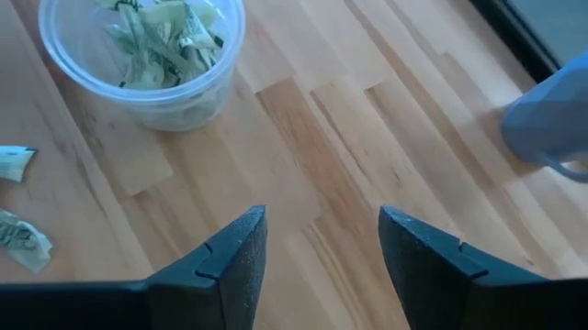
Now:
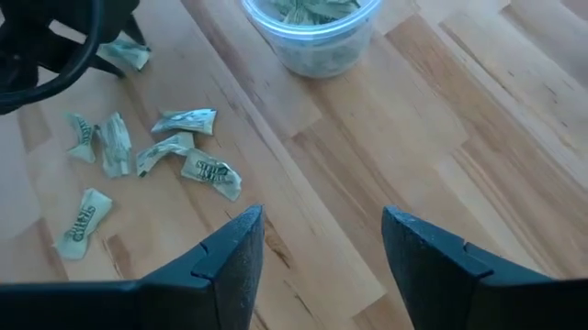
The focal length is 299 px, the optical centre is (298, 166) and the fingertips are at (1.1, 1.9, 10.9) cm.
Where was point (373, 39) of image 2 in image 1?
[241, 95]
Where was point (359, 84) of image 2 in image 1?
[221, 141]
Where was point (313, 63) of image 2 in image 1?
[162, 118]
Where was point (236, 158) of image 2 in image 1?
[51, 216]
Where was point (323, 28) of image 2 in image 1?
[166, 93]
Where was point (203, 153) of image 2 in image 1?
[0, 208]
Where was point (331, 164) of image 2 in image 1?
[174, 232]
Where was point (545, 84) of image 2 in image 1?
[392, 167]
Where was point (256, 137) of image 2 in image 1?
[85, 191]
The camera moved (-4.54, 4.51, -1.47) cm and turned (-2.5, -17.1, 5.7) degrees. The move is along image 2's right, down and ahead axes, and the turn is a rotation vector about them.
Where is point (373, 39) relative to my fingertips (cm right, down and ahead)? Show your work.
In image 1: (241, 95)
Lens distortion: small
Without the rotation = (241, 95) rotated by (2.5, 17.1, -5.7) degrees = (323, 84)
Parallax in x = 323 - 373 = -50 px
Pixels from centre = 323 - 298 = 25 px
Depth = (focal length × move right - pixels from centre × move ahead) / parallax = (299 × (-4.54) - 25 × (-1.47)) / (-50) = (-1357.46 - (-36.75)) / (-50) = -1320.71 / (-50) = 26.4 cm
Right of the camera = (x - centre x) × depth / focal length = (373 - 298) × 26.4 / 299 = 6.6 cm
Down from the camera = (y - centre y) × depth / focal length = (39 - 166) × 26.4 / 299 = -11.2 cm
From the fingertips = (right, down, depth) - fingertips = (6.6, -11.2, 26.4) - (1.1, 1.9, 10.9) = (5.5, -13.1, 15.5) cm
Between the fingers? no
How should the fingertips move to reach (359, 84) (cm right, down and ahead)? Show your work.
In image 1: (221, 141)
Lens distortion: small
Without the rotation = (221, 141) rotated by (2.5, 17.1, -5.7) degrees = (309, 132)
Parallax in x = 309 - 359 = -50 px
Pixels from centre = 309 - 298 = 11 px
Depth = (focal length × move right - pixels from centre × move ahead) / parallax = (299 × (-4.54) - 11 × (-1.47)) / (-50) = (-1357.46 - (-16.17)) / (-50) = -1341.29 / (-50) = 26.8 cm
Right of the camera = (x - centre x) × depth / focal length = (359 - 298) × 26.8 / 299 = 5.5 cm
Down from the camera = (y - centre y) × depth / focal length = (84 - 166) × 26.8 / 299 = -7.3 cm
From the fingertips = (right, down, depth) - fingertips = (5.5, -7.3, 26.8) - (1.1, 1.9, 10.9) = (4.4, -9.2, 15.9) cm
Between the fingers? no
